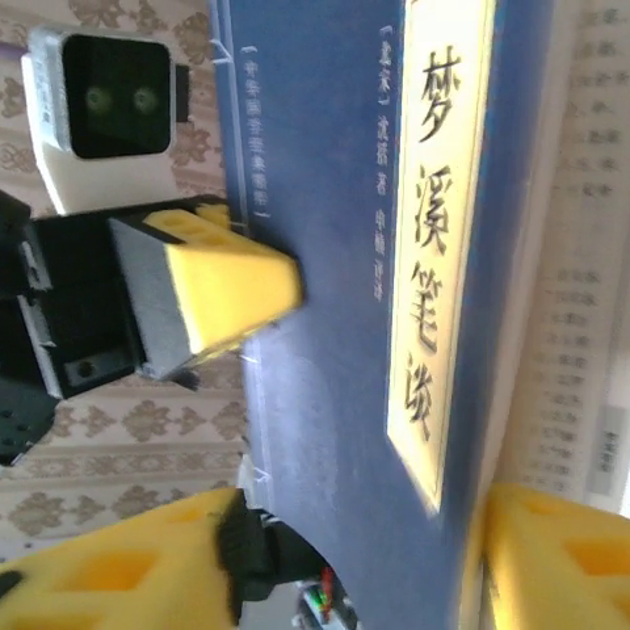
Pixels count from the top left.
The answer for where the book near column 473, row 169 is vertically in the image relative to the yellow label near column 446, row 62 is down.
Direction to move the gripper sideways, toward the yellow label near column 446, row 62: right.
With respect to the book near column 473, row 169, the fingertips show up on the left side of the frame.
